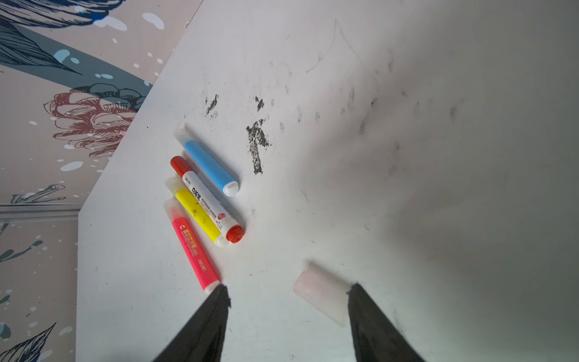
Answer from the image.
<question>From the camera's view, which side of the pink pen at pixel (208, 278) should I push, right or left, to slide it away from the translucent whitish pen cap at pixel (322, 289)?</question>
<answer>right</answer>
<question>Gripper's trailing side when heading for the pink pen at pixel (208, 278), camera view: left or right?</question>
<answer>right</answer>
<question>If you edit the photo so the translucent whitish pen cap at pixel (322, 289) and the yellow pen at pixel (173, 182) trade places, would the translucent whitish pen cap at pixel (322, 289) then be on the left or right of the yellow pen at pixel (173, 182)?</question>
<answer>left</answer>
